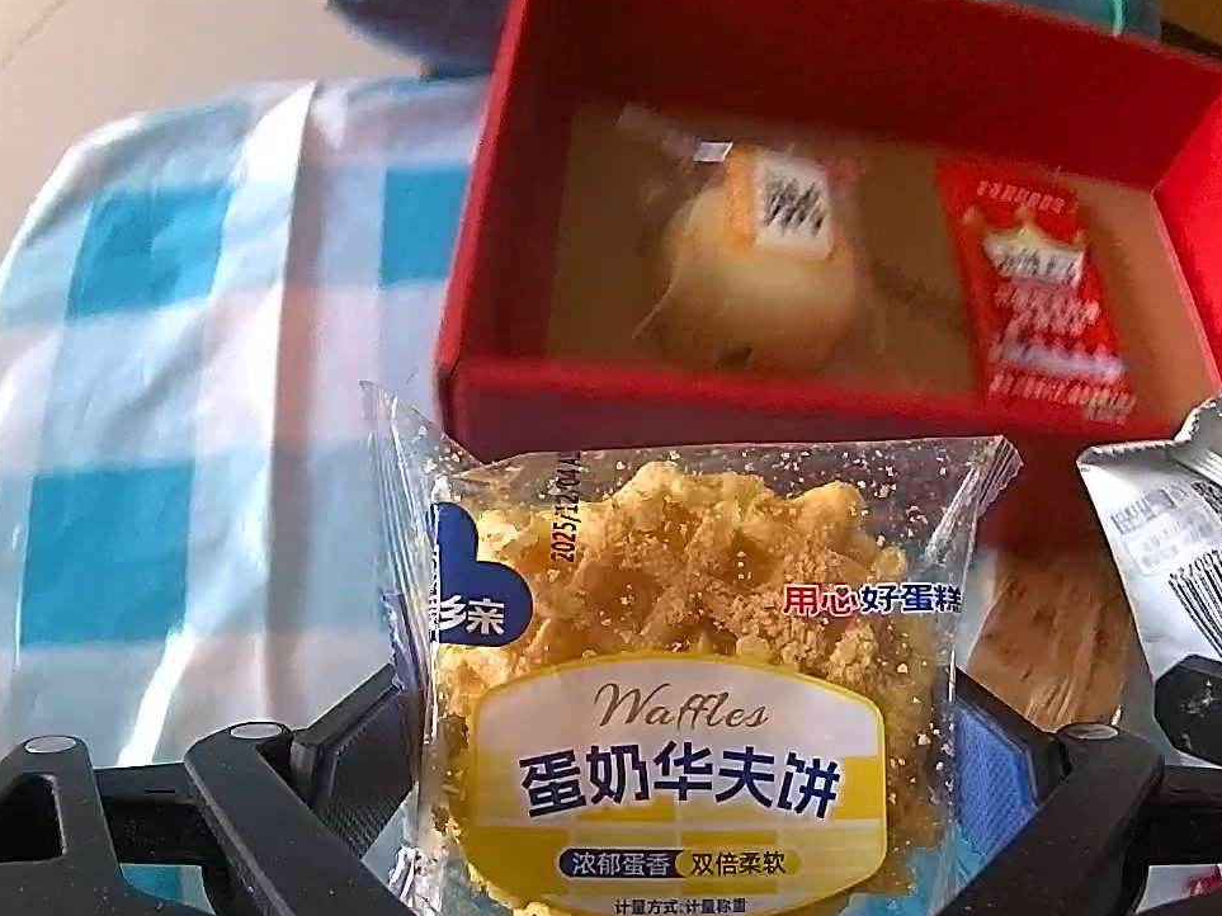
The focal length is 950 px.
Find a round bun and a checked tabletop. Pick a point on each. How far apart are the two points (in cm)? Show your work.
Round bun: pixel (759, 269), depth ~ 25.1 cm
Checked tabletop: pixel (150, 371), depth ~ 25.6 cm
Difference in the image plane ~ 18.4 cm
Depth difference = 25.6 - 25.1 = 0.5 cm
Straight-line distance = sqrt(difference in the image plane**2 + depth difference**2) = sqrt(18.4**2 + 0.5**2) = 18.4 cm
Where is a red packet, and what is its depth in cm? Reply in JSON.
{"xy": [1044, 294], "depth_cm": 30.8}
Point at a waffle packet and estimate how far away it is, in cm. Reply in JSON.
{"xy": [683, 688], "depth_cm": 11.8}
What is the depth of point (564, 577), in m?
0.122
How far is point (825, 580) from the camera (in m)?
0.130
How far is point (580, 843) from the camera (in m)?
0.111
